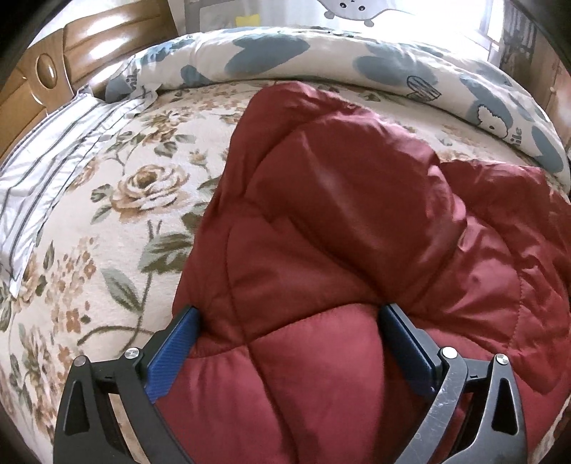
Prompt: Is point column 310, row 374 in front of point column 152, row 181, as seen from the camera? Reply YES or NO.
Response: YES

Prompt: Give a pixel on a blue-patterned duvet, and its distance along the optical axis in millimetres.
Response: column 357, row 61, 420 mm

Prompt: Looking at this photo, what's the depth of the floral blanket @ column 118, row 200?
Response: 274 mm

Prompt: Please give distance of point column 235, row 166 from point column 181, row 329.
Response: 110 mm

